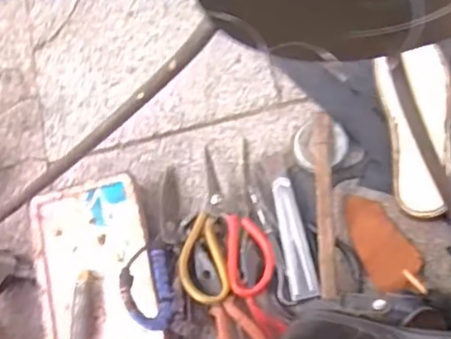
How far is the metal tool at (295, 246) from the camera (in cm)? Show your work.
Edge pixels: (280, 176), (306, 300)
True size across the line of sight: about 14.3 cm
Size in the image = sqrt((306 - 280)^2 + (300 - 176)^2) = 127 px
Focal length: about 590 px
Distance = focal length * true size / size in the image = 590 * 14.3 / 127 = 66.4 cm
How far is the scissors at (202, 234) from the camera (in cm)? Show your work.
Edge pixels: (205, 146), (219, 303)
True size across the line of sight: about 17.7 cm
Size in the image = sqrt((219 - 205)^2 + (303 - 146)^2) = 158 px
Distance = focal length * true size / size in the image = 590 * 17.7 / 158 = 66.1 cm
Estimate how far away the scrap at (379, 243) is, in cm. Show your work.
Edge pixels: (353, 195), (400, 290)
True size across the line of sight: about 12.1 cm
Size in the image = sqrt((400 - 353)^2 + (290 - 195)^2) = 106 px
Distance = focal length * true size / size in the image = 590 * 12.1 / 106 = 67.3 cm
